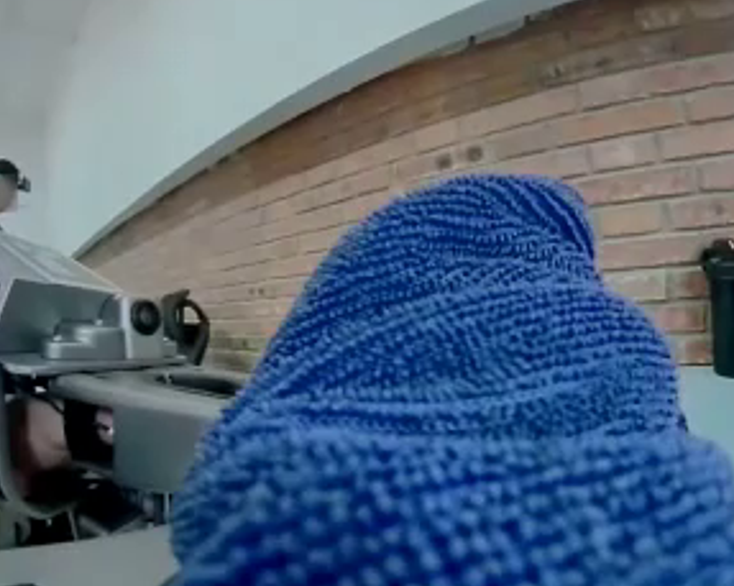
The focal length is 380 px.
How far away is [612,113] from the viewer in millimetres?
542

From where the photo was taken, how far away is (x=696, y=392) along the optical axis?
1.399ft

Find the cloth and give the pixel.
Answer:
[466, 577]

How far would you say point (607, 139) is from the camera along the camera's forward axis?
558 millimetres

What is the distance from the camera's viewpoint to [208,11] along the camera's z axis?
947mm

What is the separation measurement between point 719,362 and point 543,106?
0.55 meters

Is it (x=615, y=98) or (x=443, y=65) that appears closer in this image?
(x=615, y=98)

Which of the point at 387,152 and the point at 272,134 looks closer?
the point at 387,152

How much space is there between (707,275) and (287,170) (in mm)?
1033

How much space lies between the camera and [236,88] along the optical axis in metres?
0.91

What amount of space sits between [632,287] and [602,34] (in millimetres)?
466

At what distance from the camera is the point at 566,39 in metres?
0.56

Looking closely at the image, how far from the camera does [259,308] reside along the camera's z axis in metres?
1.28

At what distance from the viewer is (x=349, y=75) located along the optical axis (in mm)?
750

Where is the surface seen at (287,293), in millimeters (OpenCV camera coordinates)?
(-240, 0, 1172)

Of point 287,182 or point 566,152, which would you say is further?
point 287,182

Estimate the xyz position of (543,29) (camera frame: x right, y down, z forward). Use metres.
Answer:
(0.316, -0.504, 0.587)

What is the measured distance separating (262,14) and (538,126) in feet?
2.33
